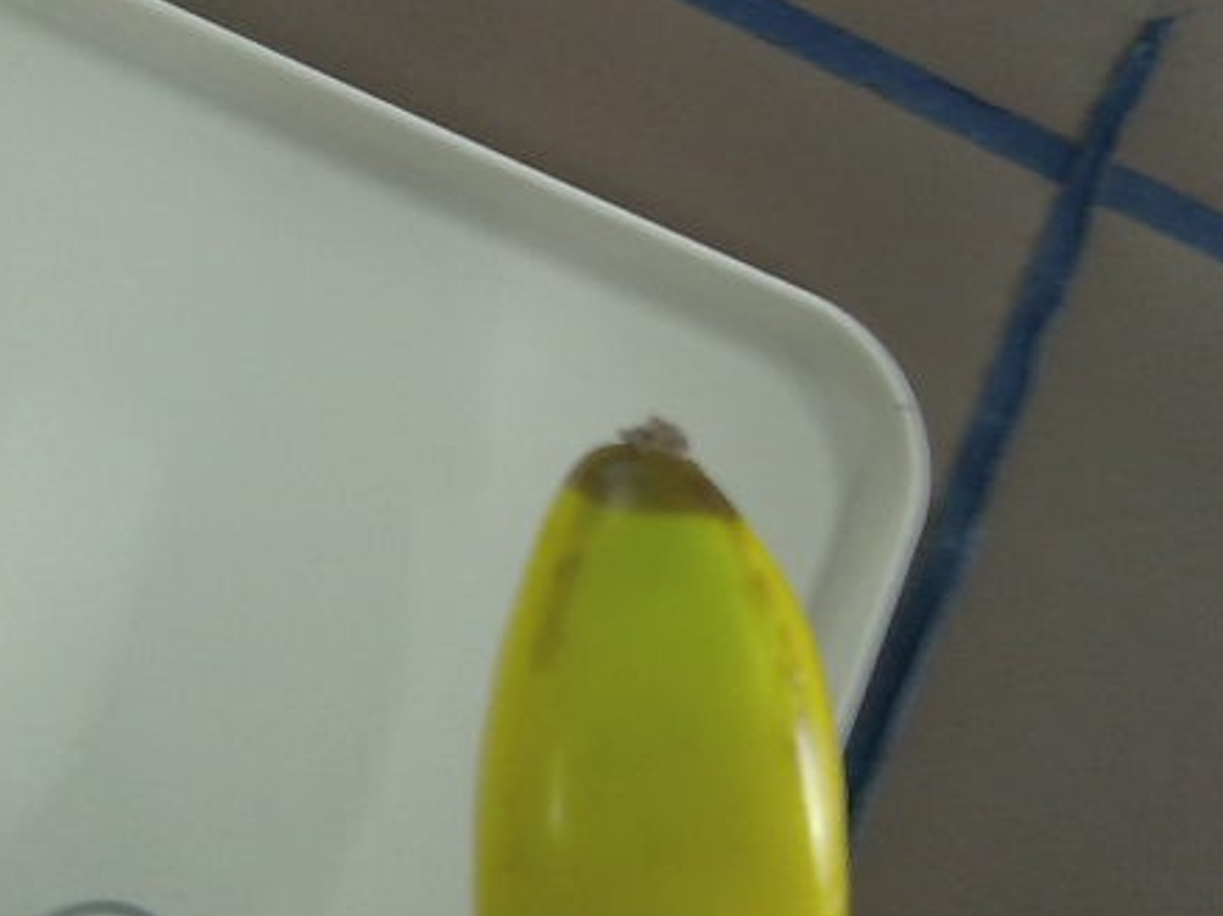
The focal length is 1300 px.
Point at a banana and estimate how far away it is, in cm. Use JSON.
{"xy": [663, 777], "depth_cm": 11.9}
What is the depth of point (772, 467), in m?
0.255
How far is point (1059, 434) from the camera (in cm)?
26.6
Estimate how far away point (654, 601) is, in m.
0.128
